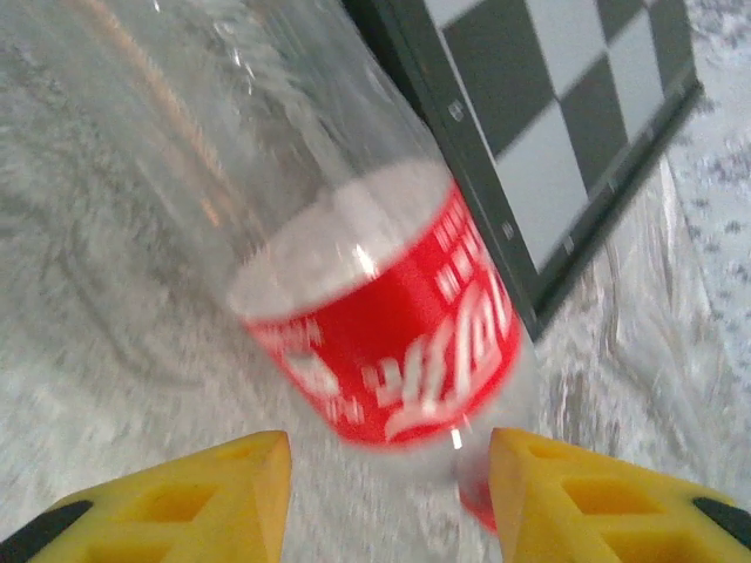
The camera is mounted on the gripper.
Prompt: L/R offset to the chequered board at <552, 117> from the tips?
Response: 5.4 centimetres right

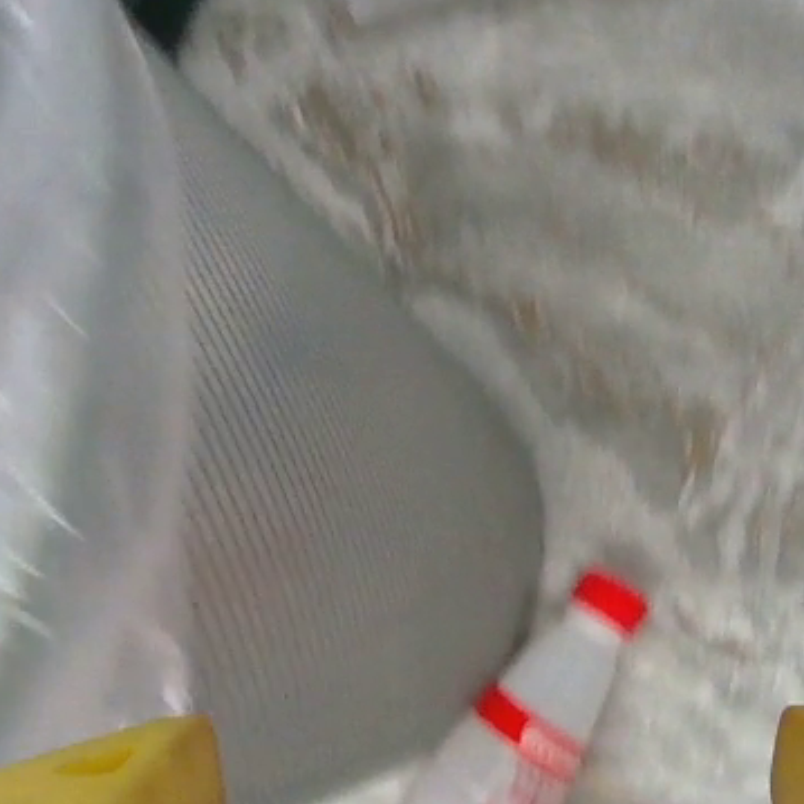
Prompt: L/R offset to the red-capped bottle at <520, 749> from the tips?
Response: 1.1 centimetres right

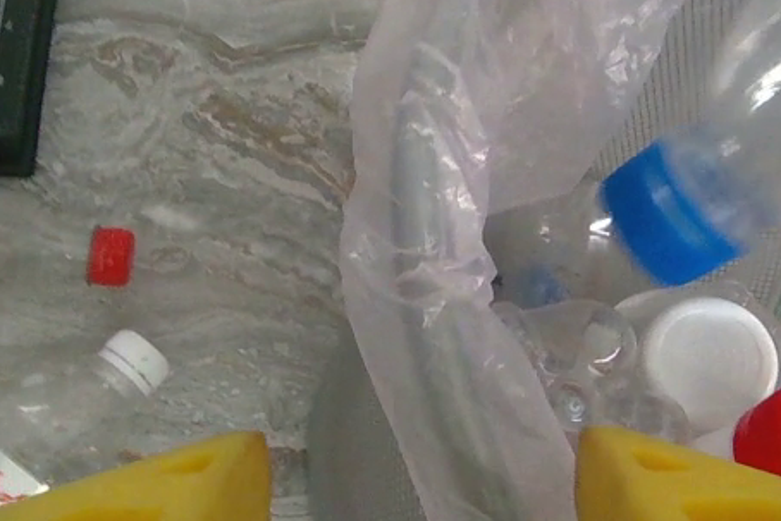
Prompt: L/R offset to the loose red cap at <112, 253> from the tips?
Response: 15.4 centimetres left

